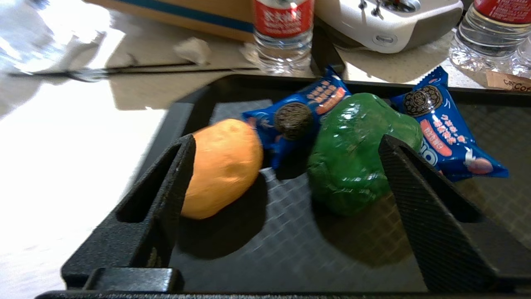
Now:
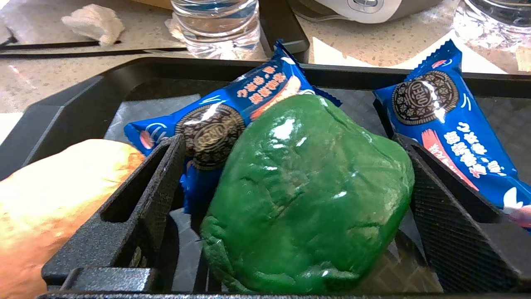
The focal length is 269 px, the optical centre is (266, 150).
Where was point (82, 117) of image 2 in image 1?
[200, 111]
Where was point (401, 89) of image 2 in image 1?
[408, 96]
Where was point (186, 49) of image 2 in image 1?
[258, 68]
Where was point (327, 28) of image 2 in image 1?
[356, 55]
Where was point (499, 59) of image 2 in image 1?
[481, 78]
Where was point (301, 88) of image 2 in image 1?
[345, 94]
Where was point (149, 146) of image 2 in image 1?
[254, 126]
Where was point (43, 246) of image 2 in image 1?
[220, 167]
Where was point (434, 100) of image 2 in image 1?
[428, 102]
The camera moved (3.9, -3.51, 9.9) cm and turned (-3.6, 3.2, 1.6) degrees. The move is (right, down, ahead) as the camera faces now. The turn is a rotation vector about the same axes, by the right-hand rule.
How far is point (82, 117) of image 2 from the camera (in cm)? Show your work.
Match in image 1: (200, 111)
Lens distortion: small
Without the rotation = (200, 111) rotated by (3.6, -3.2, -1.6) degrees = (182, 95)
Disparity in x = 182 − 82 = 100 px
Pixels from centre = 182 − 266 = -84 px
Depth = (focal length × move right − pixels from centre × move ahead) / disparity = (269 × 3.9 − (-84) × 9.9) / 100 = (1049.1 − (-831.6)) / 100 = 1880.7 / 100 = 18.8 cm
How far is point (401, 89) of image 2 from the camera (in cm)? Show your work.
Match in image 1: (408, 96)
Lens distortion: small
Without the rotation = (408, 96) rotated by (3.6, -3.2, -1.6) degrees = (390, 76)
Disparity in y = 76 − 89 = -13 px
Pixels from centre = 76 − 150 = -74 px
Depth = (focal length × move down − pixels from centre × move ahead) / disparity = (269 × (-3.51) − (-74) × 9.9) / (-13) = (-944.19 − (-732.6)) / (-13) = -211.59 / (-13) = 16.3 cm
